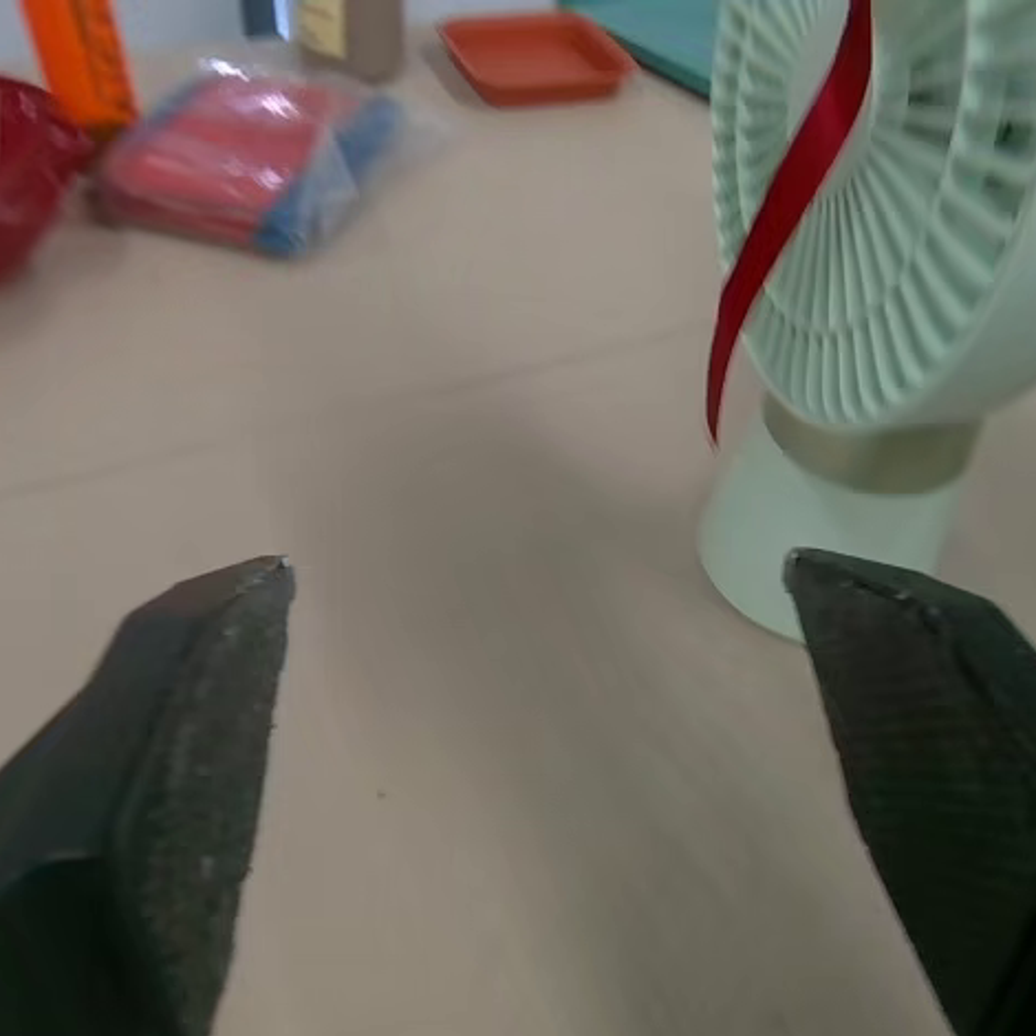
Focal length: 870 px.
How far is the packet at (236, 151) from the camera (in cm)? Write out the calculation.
True size: about 13.7 cm
Endpoints: (132, 128), (376, 182)
Apparent size = sqrt((376 - 132)^2 + (182 - 128)^2) = 250 px
Distance = focal length * true size / apparent size = 870 * 13.7 / 250 = 47.7 cm
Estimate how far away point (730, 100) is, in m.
0.223
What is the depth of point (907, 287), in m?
0.175
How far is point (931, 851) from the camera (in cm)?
7.2
